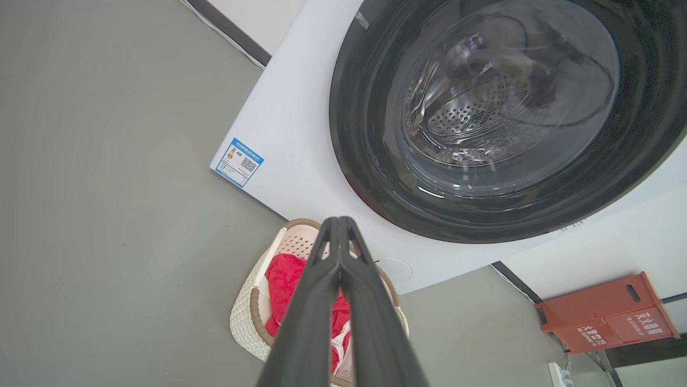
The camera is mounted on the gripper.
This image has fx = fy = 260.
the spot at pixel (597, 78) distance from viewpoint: 33cm
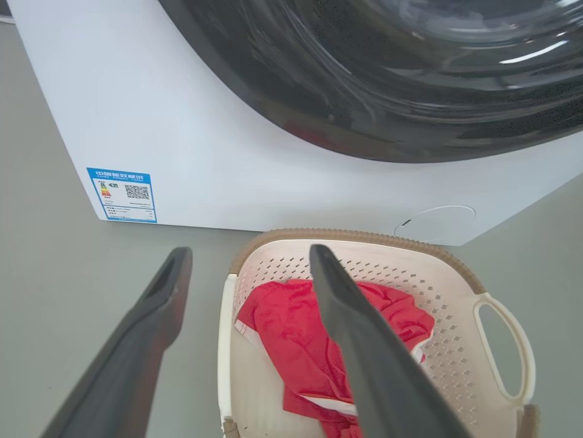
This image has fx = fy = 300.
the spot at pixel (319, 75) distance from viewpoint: 23cm
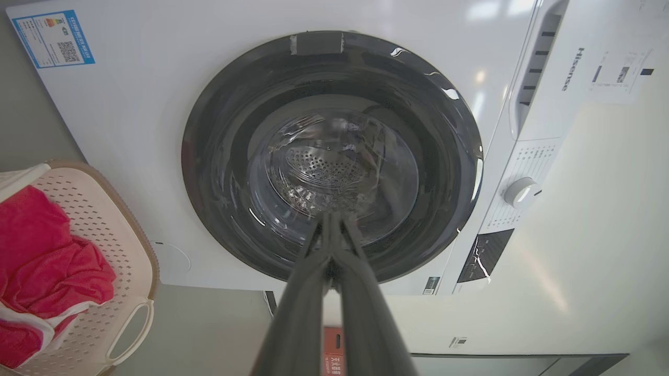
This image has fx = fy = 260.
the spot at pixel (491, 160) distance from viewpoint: 46cm
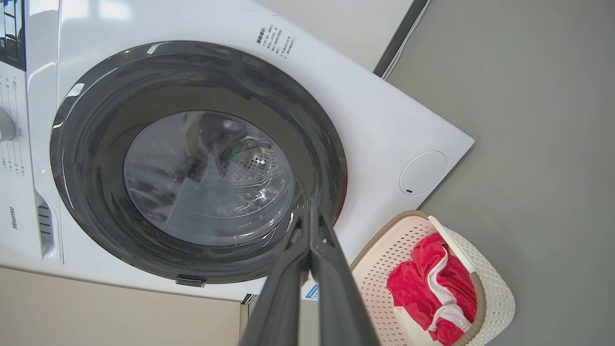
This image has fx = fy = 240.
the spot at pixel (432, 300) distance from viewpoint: 45cm
